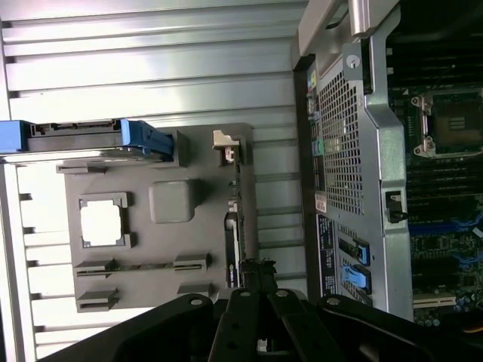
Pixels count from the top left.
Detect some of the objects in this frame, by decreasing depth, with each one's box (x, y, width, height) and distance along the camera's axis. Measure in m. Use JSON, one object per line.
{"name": "computer motherboard", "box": [390, 87, 93, 240], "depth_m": 0.328}
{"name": "metal computer case", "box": [292, 3, 120, 316], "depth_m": 0.212}

